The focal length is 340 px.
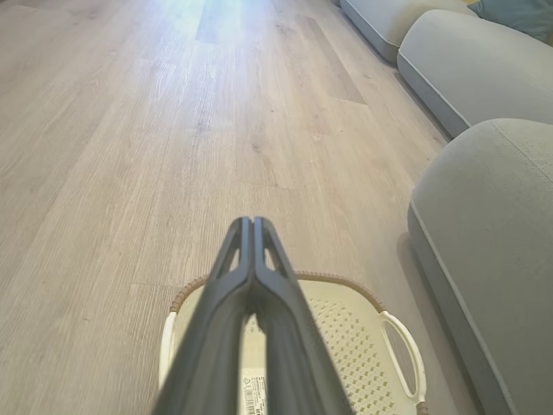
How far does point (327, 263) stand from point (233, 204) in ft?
0.804

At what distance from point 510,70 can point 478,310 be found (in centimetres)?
89.5

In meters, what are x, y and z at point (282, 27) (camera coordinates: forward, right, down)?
(1.880, 0.035, -1.035)

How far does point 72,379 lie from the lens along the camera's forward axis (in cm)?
45.9

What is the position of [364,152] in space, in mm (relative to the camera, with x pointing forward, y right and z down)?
(1092, 283, -177)

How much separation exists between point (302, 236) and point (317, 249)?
44 mm

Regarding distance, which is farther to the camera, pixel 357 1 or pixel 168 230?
pixel 357 1

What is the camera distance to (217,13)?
179.1 centimetres

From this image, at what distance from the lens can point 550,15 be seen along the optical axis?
1.453 meters

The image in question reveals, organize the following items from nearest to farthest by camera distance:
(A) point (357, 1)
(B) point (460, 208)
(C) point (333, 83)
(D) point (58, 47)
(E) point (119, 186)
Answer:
(B) point (460, 208)
(E) point (119, 186)
(D) point (58, 47)
(C) point (333, 83)
(A) point (357, 1)

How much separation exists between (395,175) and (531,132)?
486mm

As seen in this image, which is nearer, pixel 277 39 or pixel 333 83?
pixel 333 83

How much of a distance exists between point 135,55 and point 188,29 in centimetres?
43.6

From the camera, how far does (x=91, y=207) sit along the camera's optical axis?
26.34 inches

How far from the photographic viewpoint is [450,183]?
638mm

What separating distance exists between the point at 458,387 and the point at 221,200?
1.881 feet

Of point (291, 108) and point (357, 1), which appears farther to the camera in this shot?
point (357, 1)

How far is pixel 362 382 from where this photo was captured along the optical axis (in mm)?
501

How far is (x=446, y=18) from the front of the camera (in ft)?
4.695

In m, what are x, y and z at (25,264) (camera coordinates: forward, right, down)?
(0.554, -0.428, 0.097)

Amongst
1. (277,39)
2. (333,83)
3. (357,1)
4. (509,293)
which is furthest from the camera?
(357,1)

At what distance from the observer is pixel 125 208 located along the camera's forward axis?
2.257 ft

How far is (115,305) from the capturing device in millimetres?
546
